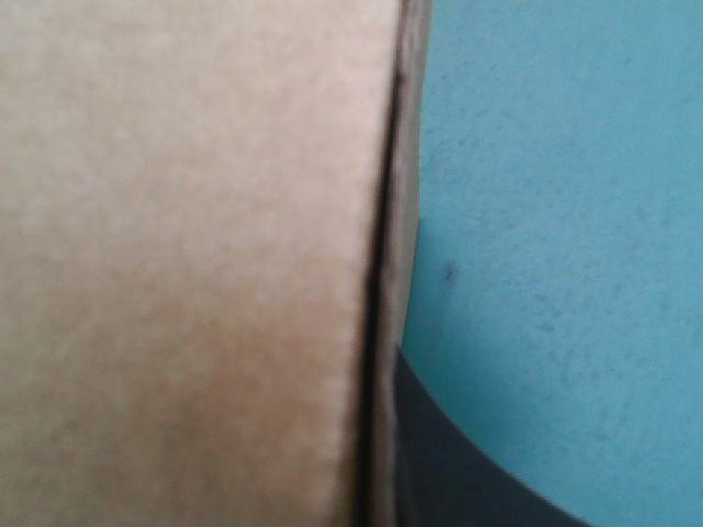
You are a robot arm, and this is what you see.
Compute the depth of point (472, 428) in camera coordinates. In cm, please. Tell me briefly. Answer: Looks like 22.8 centimeters.
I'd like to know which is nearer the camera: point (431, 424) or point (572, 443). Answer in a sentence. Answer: It looks like point (431, 424) is nearer.
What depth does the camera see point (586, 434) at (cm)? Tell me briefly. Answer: Approximately 22.0 centimeters.
